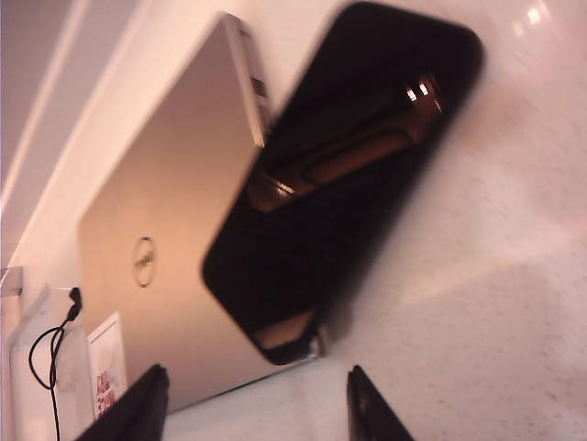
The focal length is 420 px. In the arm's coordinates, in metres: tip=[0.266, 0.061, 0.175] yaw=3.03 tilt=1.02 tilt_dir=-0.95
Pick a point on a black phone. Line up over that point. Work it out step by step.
Black phone: pixel (390, 73)
Where the gripper would land: (464, 342)
Error right in the image ≈ -0.023 m
Error up in the image ≈ 0.111 m
Image right, in the arm's axes = (cos(yaw), sin(yaw)) = (cos(3.03), sin(3.03)) = (-0.994, 0.111)
Image up, in the arm's axes = (-sin(yaw), cos(yaw)) = (-0.111, -0.994)
Move = error right × image right + error up × image up = -0.023 × (-0.994, 0.111) + 0.111 × (-0.111, -0.994) = (0.011, -0.113) m
Target = tip + move = (0.266, 0.061) + (0.011, -0.113) = (0.277, -0.052) m
Distance to move = √(0.011² + (-0.113)²) = 0.114 m
Lined up already (within 0.02 m)? 0.114 ≥ 0.02, so no
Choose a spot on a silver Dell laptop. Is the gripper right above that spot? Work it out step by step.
Silver Dell laptop: pixel (149, 227)
Where the gripper would land: (464, 342)
Error right in the image ≈ -0.241 m
Error up in the image ≈ 0.058 m
Image right, in the arm's axes = (cos(yaw), sin(yaw)) = (cos(3.03), sin(3.03)) = (-0.994, 0.111)
Image up, in the arm's axes = (-sin(yaw), cos(yaw)) = (-0.111, -0.994)
Move = error right × image right + error up × image up = -0.241 × (-0.994, 0.111) + 0.058 × (-0.111, -0.994) = (0.233, -0.084) m
Target = tip + move = (0.266, 0.061) + (0.233, -0.084) = (0.499, -0.023) m
Distance to move = √(0.233² + (-0.084)²) = 0.248 m
Lined up (within 0.02 m)? 0.248 ≥ 0.02, so no
